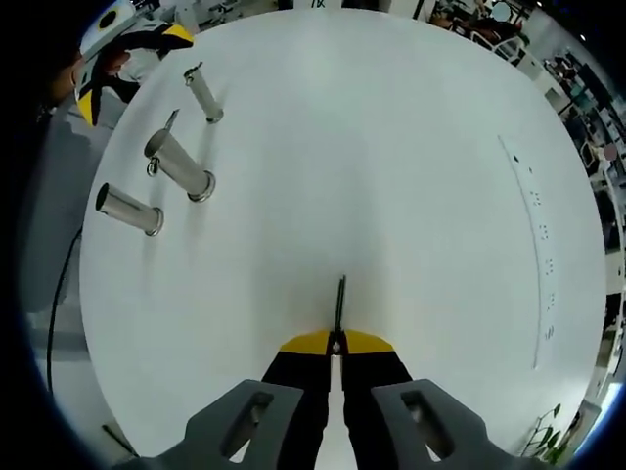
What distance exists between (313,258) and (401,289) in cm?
6.2

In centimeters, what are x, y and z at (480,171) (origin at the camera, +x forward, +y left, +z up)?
(15.3, -15.0, 6.6)

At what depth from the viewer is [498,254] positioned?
0.447 ft

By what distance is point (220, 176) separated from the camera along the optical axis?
0.469ft

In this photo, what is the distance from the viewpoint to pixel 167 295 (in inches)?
4.81

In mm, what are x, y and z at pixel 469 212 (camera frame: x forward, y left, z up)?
(143, -120, 22)

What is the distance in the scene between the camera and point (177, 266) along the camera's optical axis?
0.417 ft

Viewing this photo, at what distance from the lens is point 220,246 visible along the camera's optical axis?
0.132 metres

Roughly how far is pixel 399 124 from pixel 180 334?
0.251m

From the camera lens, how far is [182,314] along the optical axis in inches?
4.72

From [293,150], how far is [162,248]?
132 millimetres

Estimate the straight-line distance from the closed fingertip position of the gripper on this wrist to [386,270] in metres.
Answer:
0.055

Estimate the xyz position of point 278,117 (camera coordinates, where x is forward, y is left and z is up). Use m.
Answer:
(0.156, 0.041, 0.106)

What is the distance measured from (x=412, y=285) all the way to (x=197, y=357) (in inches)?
6.46

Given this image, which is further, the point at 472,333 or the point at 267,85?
the point at 267,85

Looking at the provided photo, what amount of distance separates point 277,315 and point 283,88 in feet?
0.671

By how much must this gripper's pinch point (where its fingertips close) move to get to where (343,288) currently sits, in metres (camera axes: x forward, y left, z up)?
(0.003, -0.007, 0.031)

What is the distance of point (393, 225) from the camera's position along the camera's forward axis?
0.138 meters

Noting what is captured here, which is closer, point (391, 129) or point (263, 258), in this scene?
point (263, 258)

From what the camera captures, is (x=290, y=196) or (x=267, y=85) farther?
(x=267, y=85)

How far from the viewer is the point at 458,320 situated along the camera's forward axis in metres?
0.124

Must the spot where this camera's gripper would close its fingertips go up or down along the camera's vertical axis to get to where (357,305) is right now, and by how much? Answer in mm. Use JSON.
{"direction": "up", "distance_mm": 20}

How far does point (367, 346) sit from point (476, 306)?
106 mm

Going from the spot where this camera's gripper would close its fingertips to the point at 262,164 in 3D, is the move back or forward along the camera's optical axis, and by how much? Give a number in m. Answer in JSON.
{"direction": "forward", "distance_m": 0.020}

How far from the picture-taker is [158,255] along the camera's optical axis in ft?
0.421
